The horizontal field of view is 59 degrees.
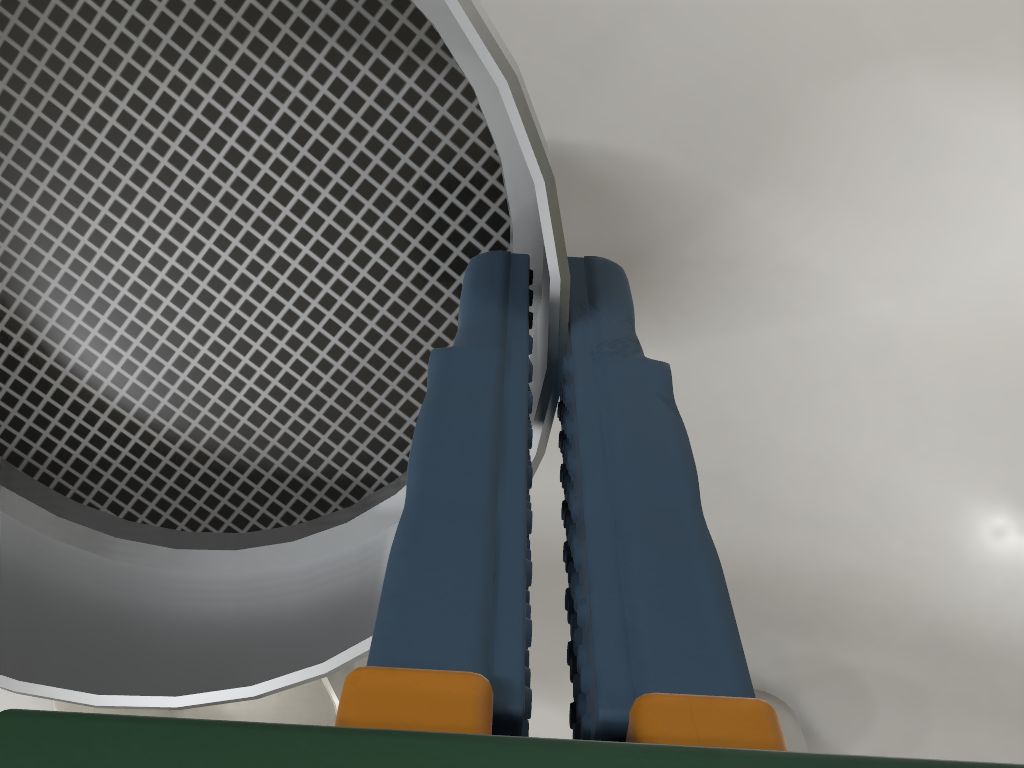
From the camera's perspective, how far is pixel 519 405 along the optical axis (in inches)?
4.67

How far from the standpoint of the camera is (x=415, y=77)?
0.170 m

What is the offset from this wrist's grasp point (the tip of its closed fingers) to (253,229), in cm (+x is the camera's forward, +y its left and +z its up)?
(1.3, 5.7, 1.5)

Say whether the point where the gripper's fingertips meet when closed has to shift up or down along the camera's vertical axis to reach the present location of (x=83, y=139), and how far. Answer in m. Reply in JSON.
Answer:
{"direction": "up", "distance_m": 0.031}

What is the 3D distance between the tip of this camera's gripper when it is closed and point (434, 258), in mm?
28

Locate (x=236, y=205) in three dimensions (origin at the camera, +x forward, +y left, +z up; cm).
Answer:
(17.9, 5.4, 3.5)

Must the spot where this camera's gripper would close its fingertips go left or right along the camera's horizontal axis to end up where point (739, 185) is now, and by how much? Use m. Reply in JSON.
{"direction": "right", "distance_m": 0.055}

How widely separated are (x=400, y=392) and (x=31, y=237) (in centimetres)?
8.0

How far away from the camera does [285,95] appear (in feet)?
0.562

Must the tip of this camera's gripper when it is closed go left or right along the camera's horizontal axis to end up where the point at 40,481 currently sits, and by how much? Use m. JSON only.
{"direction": "left", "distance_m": 0.110}

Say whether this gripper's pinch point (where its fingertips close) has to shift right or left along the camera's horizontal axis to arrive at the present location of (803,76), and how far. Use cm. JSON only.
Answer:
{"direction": "right", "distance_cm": 6.8}

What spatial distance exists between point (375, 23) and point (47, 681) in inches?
5.27

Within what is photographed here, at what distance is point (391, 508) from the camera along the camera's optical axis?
19.6 centimetres

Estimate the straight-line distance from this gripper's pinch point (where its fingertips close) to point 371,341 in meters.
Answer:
0.042

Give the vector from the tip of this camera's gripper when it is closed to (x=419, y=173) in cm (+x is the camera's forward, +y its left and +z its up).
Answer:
(0.9, 2.4, 2.5)

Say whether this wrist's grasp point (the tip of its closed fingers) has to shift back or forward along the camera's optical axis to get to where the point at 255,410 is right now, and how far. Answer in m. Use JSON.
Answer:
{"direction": "forward", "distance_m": 0.027}

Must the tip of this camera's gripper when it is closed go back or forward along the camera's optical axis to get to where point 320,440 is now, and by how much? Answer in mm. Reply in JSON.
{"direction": "forward", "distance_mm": 30}

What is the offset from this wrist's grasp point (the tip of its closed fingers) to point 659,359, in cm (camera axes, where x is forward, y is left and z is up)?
(9.6, -3.7, -0.9)

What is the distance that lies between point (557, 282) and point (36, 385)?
0.405 feet

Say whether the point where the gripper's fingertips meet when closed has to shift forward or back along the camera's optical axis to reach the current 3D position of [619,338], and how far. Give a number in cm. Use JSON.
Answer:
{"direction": "back", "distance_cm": 3.2}
